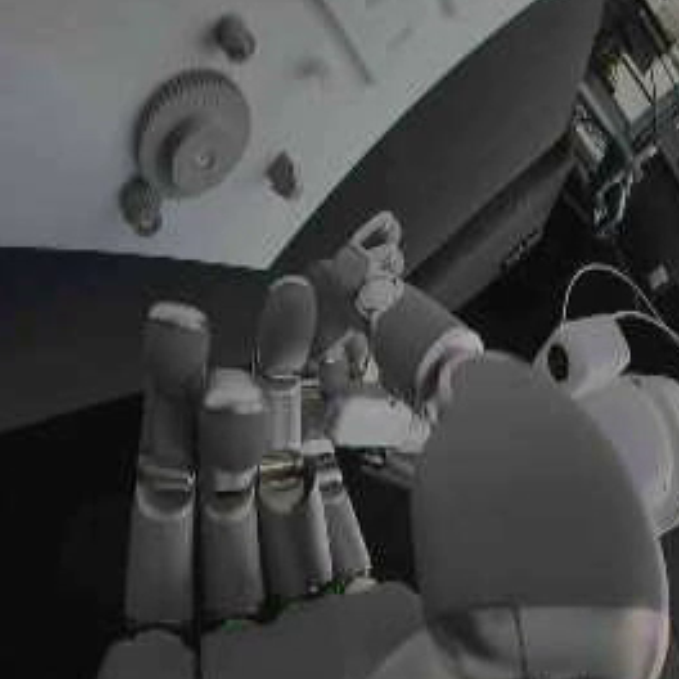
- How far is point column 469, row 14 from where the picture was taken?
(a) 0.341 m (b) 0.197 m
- (b) 0.197 m
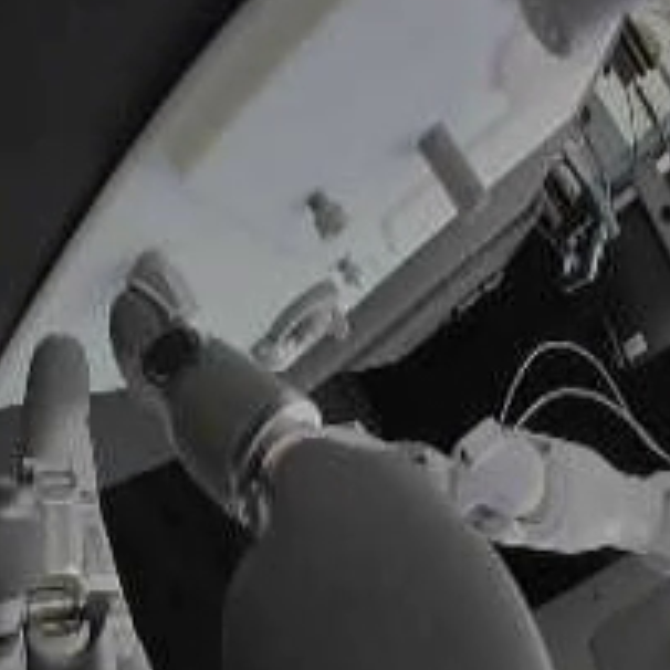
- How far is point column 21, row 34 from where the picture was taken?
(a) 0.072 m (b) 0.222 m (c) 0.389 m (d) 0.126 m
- (a) 0.072 m
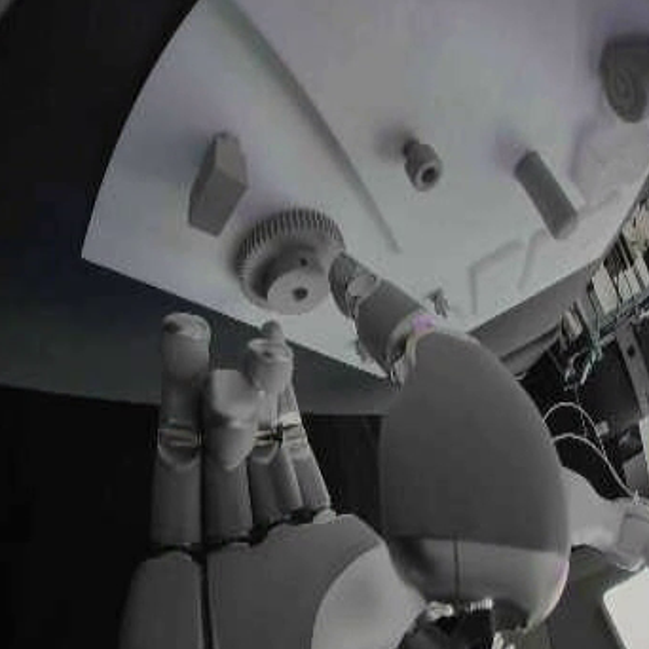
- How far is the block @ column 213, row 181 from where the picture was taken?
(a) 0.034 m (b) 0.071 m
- (b) 0.071 m
